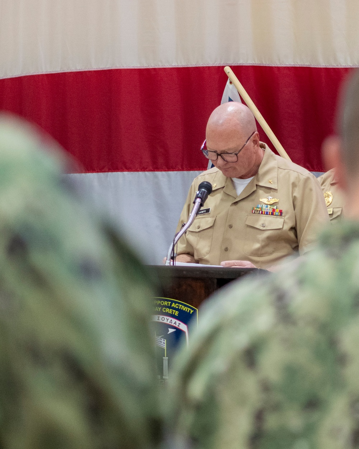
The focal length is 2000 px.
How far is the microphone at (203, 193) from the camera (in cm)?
618.7
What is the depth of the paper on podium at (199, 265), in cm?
593.9
